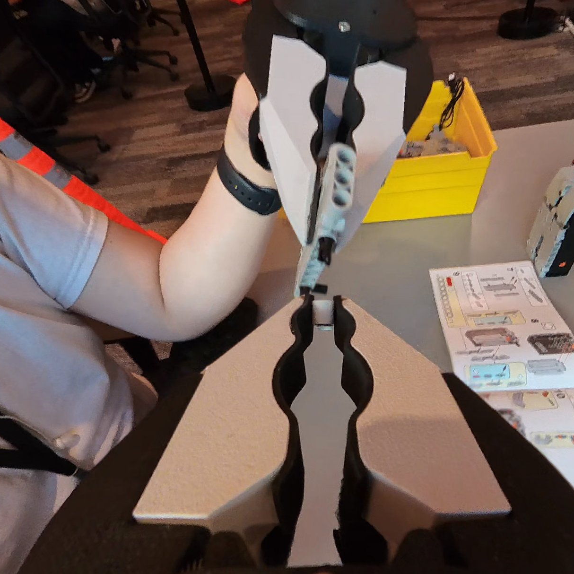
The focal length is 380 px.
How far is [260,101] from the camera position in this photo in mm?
171

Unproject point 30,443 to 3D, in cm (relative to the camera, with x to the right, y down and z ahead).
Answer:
(-21.8, 13.8, 34.3)

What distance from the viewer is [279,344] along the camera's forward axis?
106 millimetres

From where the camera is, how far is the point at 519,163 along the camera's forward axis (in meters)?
0.60

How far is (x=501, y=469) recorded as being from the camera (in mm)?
63

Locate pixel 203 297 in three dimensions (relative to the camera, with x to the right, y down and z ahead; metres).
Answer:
(-0.083, 0.015, 0.413)

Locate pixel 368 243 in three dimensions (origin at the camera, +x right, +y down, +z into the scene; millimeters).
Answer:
(121, -58, 546)

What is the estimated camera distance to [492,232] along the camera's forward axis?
507 millimetres

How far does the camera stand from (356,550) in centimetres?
28.9

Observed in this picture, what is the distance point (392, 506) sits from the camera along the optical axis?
6.2 cm

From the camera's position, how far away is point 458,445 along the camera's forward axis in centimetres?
6.9

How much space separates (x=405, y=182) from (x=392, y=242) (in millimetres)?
80

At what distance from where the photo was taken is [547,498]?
5.7cm
